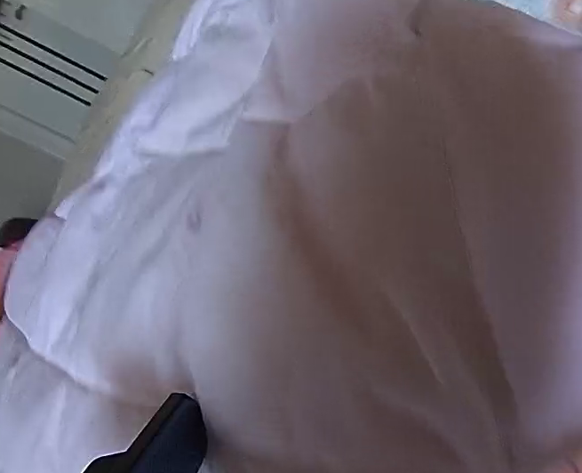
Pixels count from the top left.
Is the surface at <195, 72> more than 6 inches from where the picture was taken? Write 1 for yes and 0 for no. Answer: 1
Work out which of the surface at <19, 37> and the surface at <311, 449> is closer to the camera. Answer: The surface at <311, 449>.
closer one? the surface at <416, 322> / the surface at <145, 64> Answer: The surface at <416, 322>.
